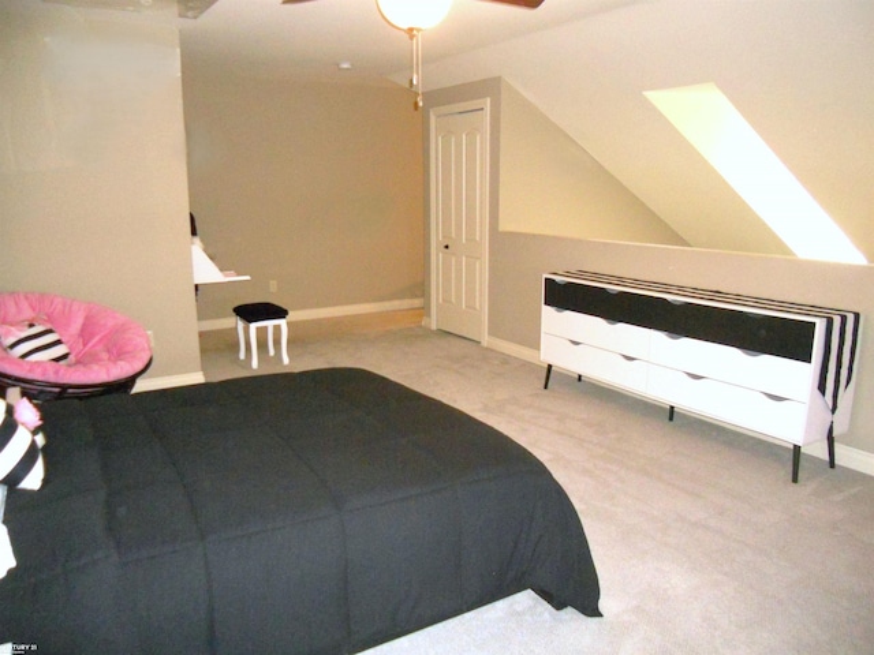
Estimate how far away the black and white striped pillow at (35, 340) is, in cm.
354.9
